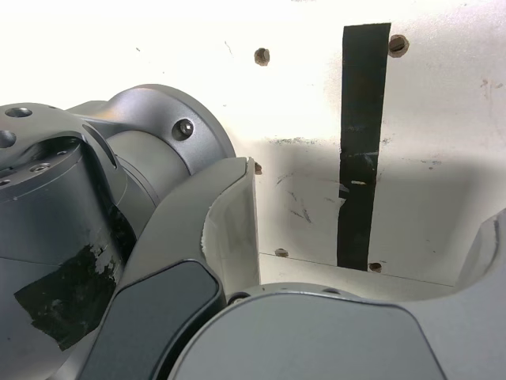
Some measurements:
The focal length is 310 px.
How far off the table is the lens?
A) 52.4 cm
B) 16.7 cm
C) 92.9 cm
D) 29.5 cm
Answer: B
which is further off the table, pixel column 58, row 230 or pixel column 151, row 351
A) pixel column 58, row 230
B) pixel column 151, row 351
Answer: B
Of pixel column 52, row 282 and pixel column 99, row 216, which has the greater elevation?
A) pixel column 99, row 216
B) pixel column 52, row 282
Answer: B
